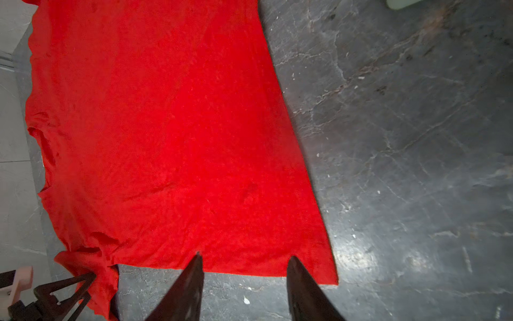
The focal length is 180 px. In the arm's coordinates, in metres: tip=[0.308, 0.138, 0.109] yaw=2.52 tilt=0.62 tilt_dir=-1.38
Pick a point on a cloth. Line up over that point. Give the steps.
Cloth: pixel (159, 125)
Where the gripper would land: (289, 208)
Error right in the picture ≈ -0.182 m
Error up in the picture ≈ 0.087 m
Picture right, in the arm's axes = (cos(yaw), sin(yaw)) = (cos(2.52), sin(2.52)) = (-0.813, 0.582)
Picture up, in the arm's axes = (-sin(yaw), cos(yaw)) = (-0.582, -0.813)
Move = error right × picture right + error up × picture up = -0.182 × (-0.813, 0.582) + 0.087 × (-0.582, -0.813) = (0.097, -0.177) m
Goal = tip + move = (0.308, 0.138) + (0.097, -0.177) = (0.405, -0.039) m
Length of the move = √(0.097² + (-0.177)²) = 0.202 m
Lined up before the move (within 0.02 m)? 0.202 ≥ 0.02, so no
